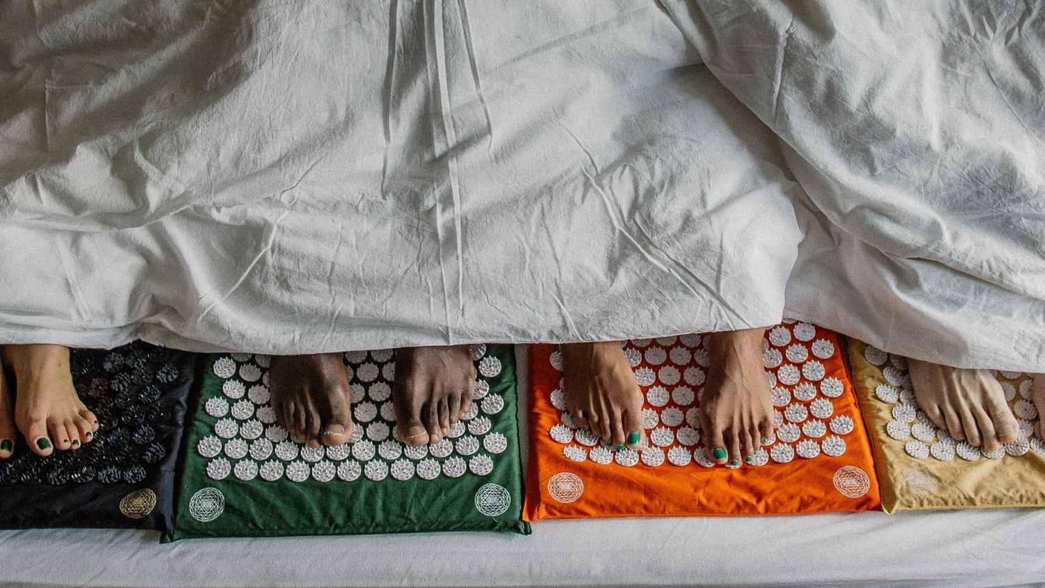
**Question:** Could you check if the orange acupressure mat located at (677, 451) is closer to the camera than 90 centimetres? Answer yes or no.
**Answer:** no

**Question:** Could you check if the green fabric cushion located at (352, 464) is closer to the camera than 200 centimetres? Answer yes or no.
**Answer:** yes

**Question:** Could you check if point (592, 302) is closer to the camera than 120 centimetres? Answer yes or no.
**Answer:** no

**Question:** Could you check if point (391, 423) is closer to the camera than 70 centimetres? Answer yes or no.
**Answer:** no

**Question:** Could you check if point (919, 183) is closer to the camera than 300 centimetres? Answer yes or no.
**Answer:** yes

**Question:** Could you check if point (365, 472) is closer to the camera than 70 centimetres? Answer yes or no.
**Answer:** no

